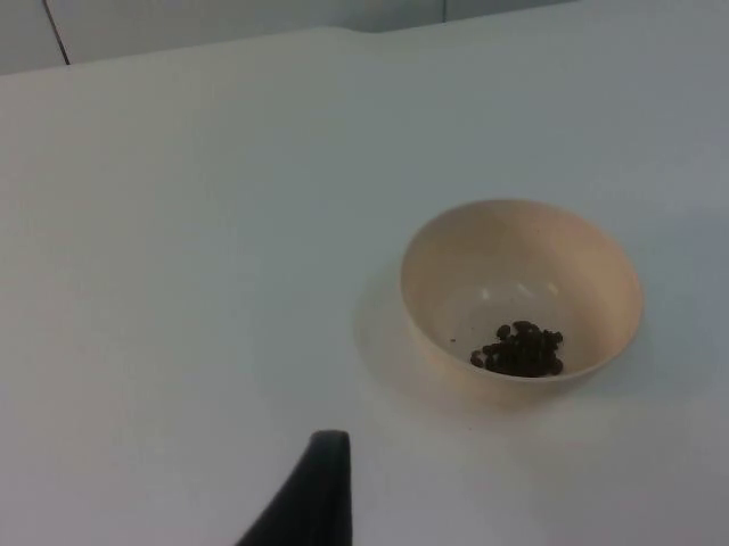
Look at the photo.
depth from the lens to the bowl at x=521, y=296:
50.6 centimetres
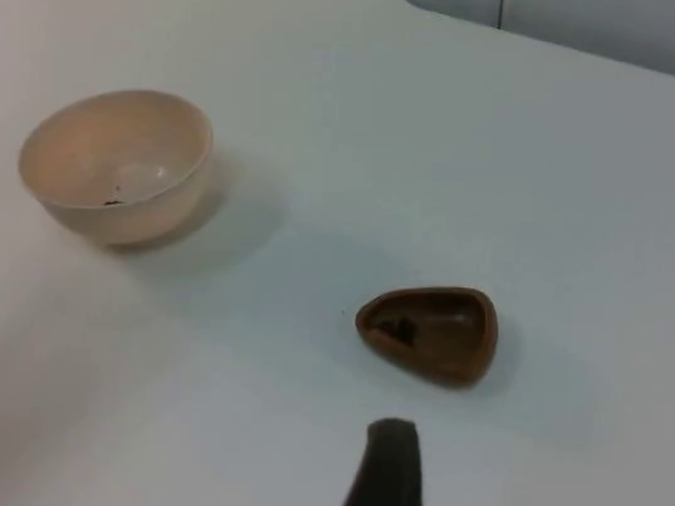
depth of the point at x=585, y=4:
77.4 centimetres
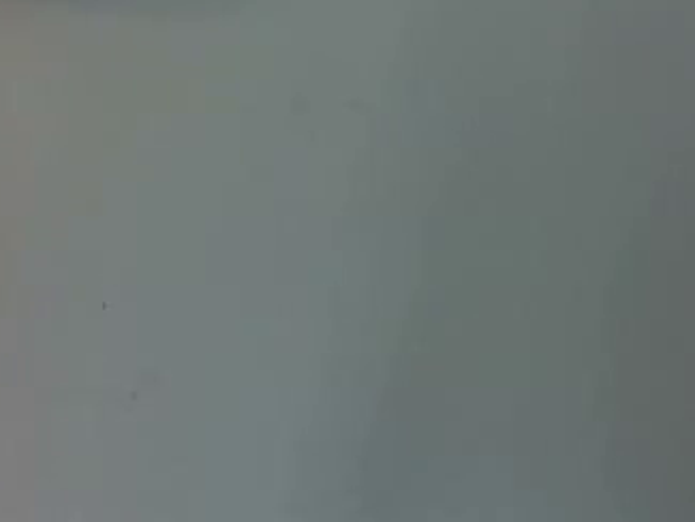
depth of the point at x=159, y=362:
42.5 centimetres
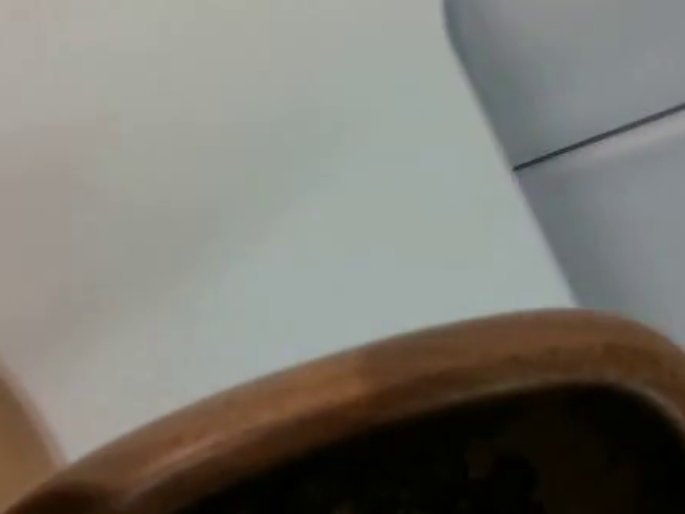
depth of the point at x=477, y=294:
49.7 centimetres
